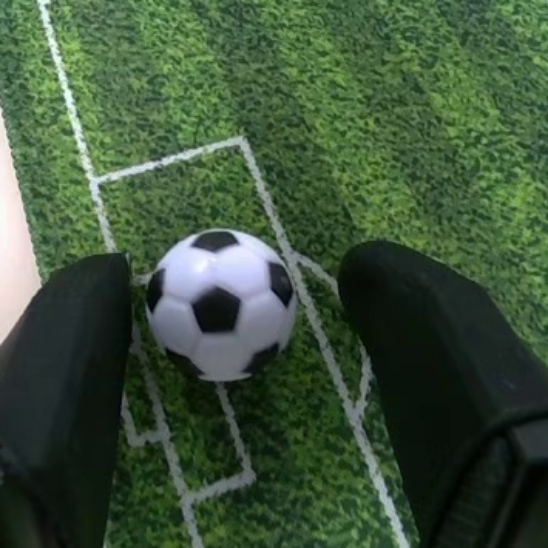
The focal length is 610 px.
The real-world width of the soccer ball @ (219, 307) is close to 2.2 cm.
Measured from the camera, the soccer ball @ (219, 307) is 8.8 cm away.
